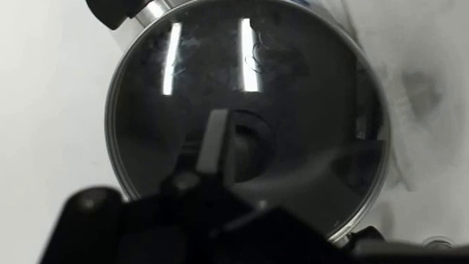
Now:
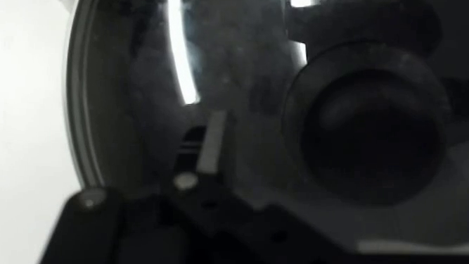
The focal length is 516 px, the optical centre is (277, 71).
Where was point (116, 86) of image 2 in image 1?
[131, 94]
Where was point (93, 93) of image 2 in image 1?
[119, 95]
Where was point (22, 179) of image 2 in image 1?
[56, 115]
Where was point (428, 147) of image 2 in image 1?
[255, 164]
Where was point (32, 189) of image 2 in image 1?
[61, 123]
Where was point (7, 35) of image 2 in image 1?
[67, 31]
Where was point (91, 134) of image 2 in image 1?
[114, 114]
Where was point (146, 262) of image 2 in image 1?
on the gripper
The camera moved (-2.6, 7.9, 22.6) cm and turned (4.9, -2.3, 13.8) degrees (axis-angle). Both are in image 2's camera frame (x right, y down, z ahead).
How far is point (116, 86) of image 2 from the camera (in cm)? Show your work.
Match in image 1: (131, 94)
Lens distortion: small
Corrected for the turn = (131, 94) rotated by (-4.9, 2.3, -13.8) degrees = (167, 169)
Shift in y = 169 − 86 = 83 px
Pixels from centre = 169 − 71 = 98 px
Depth = (focal length × move down − pixels from centre × move ahead) / shift = (516 × 7.9 − 98 × 22.6) / 83 = (4076.4 − 2214.8) / 83 = 1861.6 / 83 = 22.4 cm
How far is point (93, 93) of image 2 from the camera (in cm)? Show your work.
Match in image 1: (119, 95)
Lens distortion: small
Corrected for the turn = (119, 95) rotated by (-4.9, 2.3, -13.8) degrees = (155, 173)
Shift in y = 173 − 93 = 80 px
Pixels from centre = 173 − 71 = 102 px
Depth = (focal length × move down − pixels from centre × move ahead) / shift = (516 × 7.9 − 102 × 22.6) / 80 = (4076.4 − 2305.2) / 80 = 1771.2 / 80 = 22.1 cm
